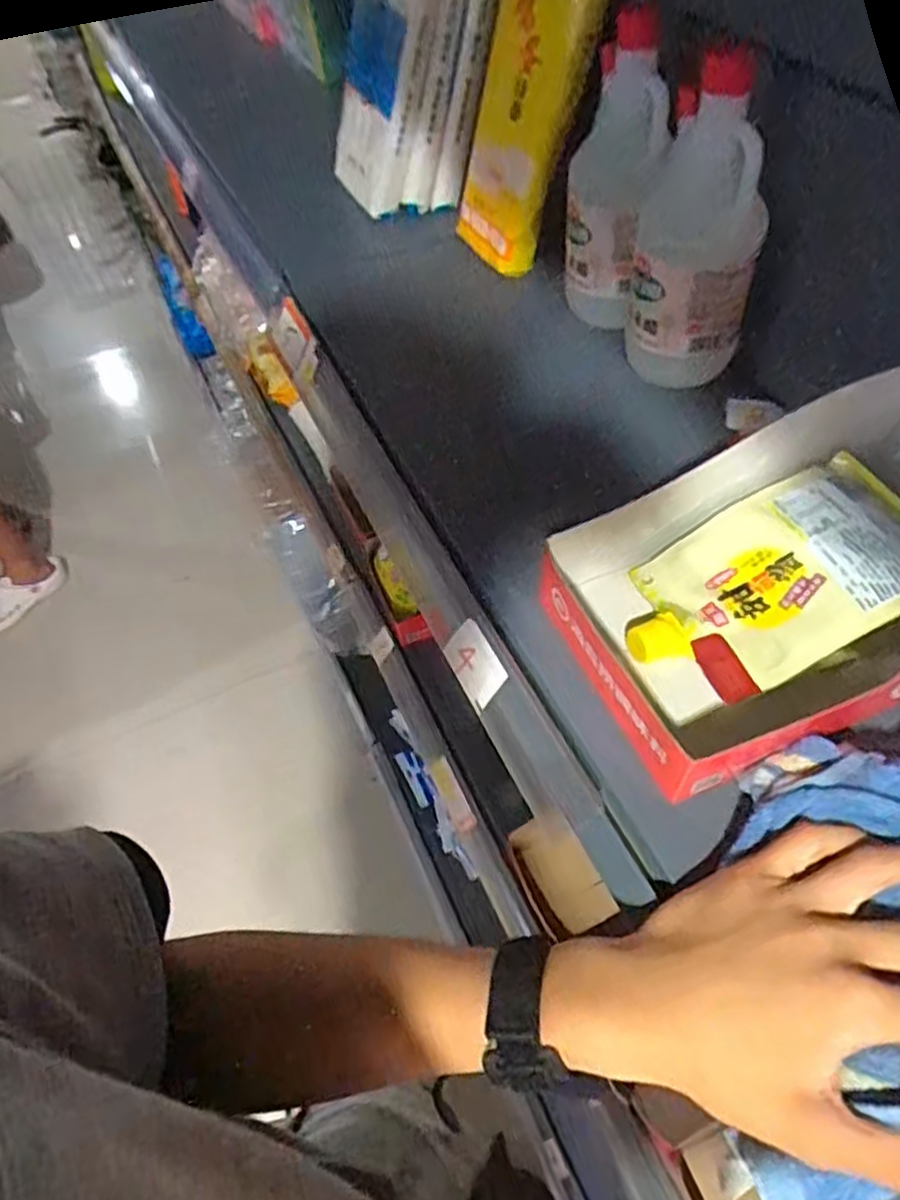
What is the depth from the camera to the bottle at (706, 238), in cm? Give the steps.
Edges: (747, 48), (660, 387)
Actual span across the line of sight ~ 24.6 cm
Apparent span = sqrt((747 - 660)**2 + (387 - 48)**2) = 350 px
Focal length ~ 740 px
Depth = focal length * actual span / apparent span = 740 * 24.6 / 350 = 52.0 cm
